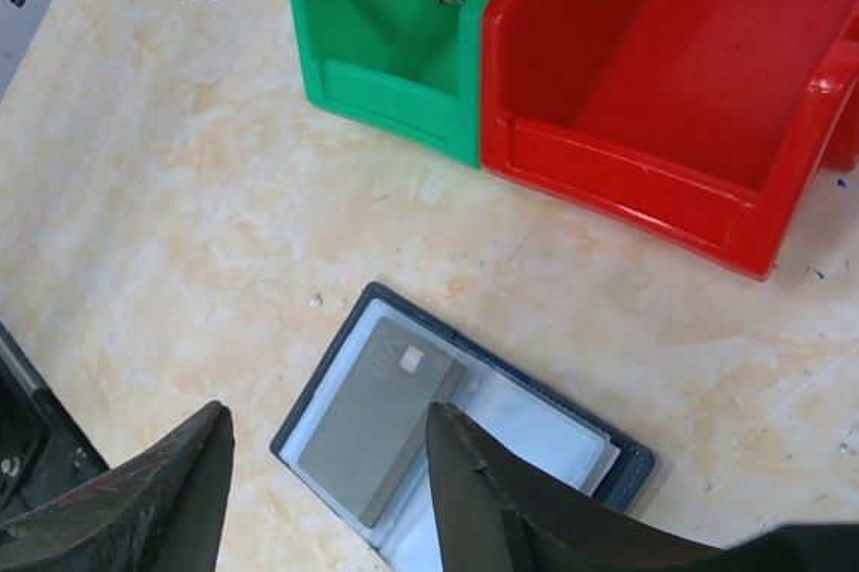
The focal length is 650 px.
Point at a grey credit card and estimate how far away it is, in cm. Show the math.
Pixel: (403, 376)
Opposite edges: (333, 496), (426, 340)
Size in pixels = √((426 − 333)² + (496 − 340)²) = 182 px
Physical size ≈ 8.5 cm
Depth = focal length × physical size ÷ size in pixels = 650 × 8.5 ÷ 182 = 30.4 cm
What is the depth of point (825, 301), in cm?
22.3
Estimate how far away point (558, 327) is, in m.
0.274
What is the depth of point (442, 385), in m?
0.286
